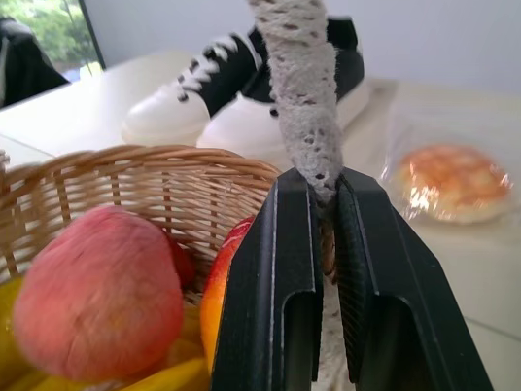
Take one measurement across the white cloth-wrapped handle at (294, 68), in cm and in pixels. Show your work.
Physical size ≈ 1.4 cm
Edges: (271, 76), (334, 56)
Size in pixels = √((334 - 271)² + (76 - 56)²) = 66 px
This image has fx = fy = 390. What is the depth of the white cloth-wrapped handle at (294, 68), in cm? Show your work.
Depth = focal length × physical size / size in pixels = 390 × 1.4 / 66 = 8.3 cm
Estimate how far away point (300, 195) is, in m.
0.077
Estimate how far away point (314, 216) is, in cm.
7.1
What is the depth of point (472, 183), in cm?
30.2
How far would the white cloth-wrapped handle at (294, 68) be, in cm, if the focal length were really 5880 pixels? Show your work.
Depth = focal length × physical size / size in pixels = 5880 × 1.4 / 66 = 124.7 cm
